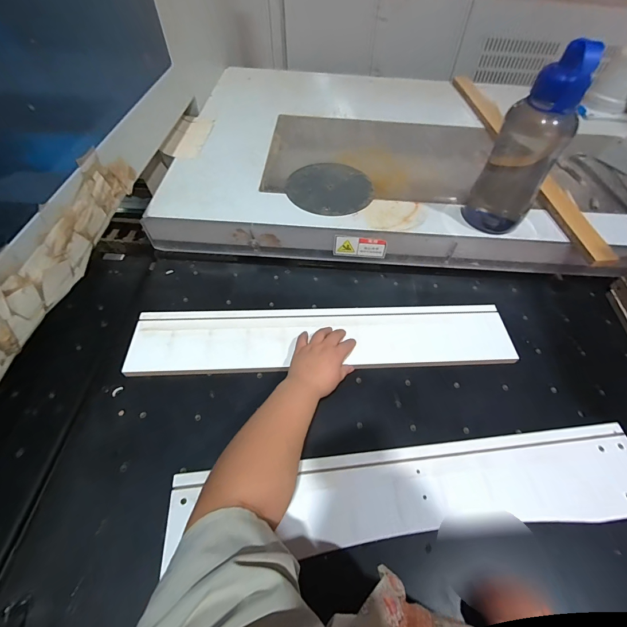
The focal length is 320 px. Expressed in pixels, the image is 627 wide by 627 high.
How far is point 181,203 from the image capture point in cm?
63.8

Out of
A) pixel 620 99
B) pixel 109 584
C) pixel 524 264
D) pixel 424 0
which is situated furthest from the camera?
pixel 424 0

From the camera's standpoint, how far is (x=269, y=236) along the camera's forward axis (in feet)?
2.034

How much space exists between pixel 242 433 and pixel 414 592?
28.0 cm

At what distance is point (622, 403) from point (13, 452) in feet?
3.091

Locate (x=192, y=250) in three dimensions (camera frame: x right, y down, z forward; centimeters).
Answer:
(-24.1, -12.5, 66.3)

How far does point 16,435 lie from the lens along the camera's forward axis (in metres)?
0.492

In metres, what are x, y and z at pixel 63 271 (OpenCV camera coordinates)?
(-0.327, -0.053, 0.440)

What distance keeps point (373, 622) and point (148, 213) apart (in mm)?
662

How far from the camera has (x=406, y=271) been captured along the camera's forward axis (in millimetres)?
683

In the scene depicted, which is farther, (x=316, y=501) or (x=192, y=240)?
(x=192, y=240)

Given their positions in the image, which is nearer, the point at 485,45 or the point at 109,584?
the point at 109,584

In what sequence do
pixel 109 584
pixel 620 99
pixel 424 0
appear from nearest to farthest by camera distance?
pixel 109 584
pixel 620 99
pixel 424 0

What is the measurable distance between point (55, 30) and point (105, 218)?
78.3 centimetres

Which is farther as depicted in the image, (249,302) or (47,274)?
(249,302)

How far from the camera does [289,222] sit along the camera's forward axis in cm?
60.8

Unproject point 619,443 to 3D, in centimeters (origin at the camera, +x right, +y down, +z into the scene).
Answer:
(45.7, 19.5, 45.3)

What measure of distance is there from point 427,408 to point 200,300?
45.6 cm

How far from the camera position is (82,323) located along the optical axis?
1.987 feet

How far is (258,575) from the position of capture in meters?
0.222

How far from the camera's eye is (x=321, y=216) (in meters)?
0.615

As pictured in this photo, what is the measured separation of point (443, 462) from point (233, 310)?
1.416 ft

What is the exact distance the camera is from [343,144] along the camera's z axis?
780 millimetres
